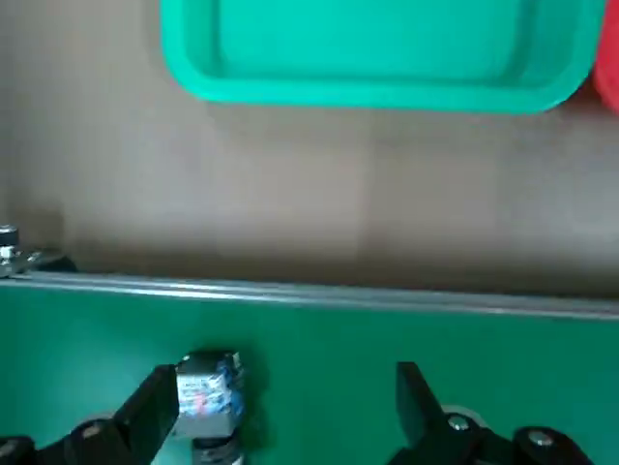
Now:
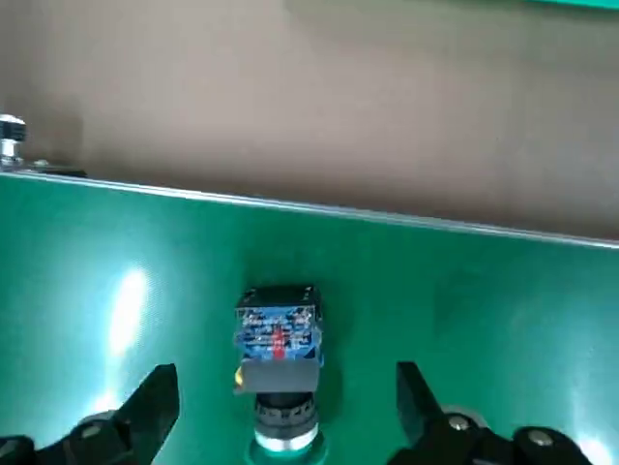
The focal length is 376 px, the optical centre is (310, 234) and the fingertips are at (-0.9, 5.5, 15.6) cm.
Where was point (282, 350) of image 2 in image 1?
[204, 407]
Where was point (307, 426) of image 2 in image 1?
[232, 458]
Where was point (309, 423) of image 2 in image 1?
[233, 456]
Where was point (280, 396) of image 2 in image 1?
[208, 440]
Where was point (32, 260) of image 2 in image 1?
[26, 347]
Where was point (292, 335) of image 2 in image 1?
[208, 397]
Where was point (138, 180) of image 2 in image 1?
[111, 265]
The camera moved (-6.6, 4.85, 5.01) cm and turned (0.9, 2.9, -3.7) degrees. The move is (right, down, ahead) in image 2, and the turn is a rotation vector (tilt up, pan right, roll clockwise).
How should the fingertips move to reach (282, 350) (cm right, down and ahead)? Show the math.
Same point in image 1: (204, 407)
Lens distortion: small
Without the rotation = (204, 407) rotated by (-0.9, -2.9, 3.7) degrees = (171, 409)
Disparity in x = 171 - 282 = -111 px
Pixels from centre = 171 - 310 = -139 px
Depth = (focal length * move right - pixels from centre * move ahead) / disparity = (376 * (-6.6) - (-139) * 5.01) / (-111) = (-2481.6 - (-696.39)) / (-111) = -1785.21 / (-111) = 16.1 cm
Right of the camera = (x - centre x) * depth / focal length = (282 - 310) * 16.1 / 376 = -1.2 cm
Down from the camera = (y - centre y) * depth / focal length = (350 - 234) * 16.1 / 376 = 5.0 cm
Offset = (right, down, depth) - fingertips = (-1.2, 5.0, 16.1) - (-0.9, 5.5, 15.6) = (-0.3, -0.5, 0.5) cm
Between the fingers? yes
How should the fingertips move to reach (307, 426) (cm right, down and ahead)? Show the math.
Same point in image 1: (232, 458)
Lens distortion: small
Without the rotation = (232, 458) rotated by (-0.9, -2.9, 3.7) degrees = (196, 463)
Disparity in x = 196 - 307 = -111 px
Pixels from centre = 196 - 310 = -114 px
Depth = (focal length * move right - pixels from centre * move ahead) / disparity = (376 * (-6.6) - (-114) * 5.01) / (-111) = (-2481.6 - (-571.14)) / (-111) = -1910.46 / (-111) = 17.2 cm
Right of the camera = (x - centre x) * depth / focal length = (307 - 310) * 17.2 / 376 = -0.1 cm
Down from the camera = (y - centre y) * depth / focal length = (426 - 234) * 17.2 / 376 = 8.8 cm
Offset = (right, down, depth) - fingertips = (-0.1, 8.8, 17.2) - (-0.9, 5.5, 15.6) = (0.8, 3.3, 1.6) cm
Between the fingers? no
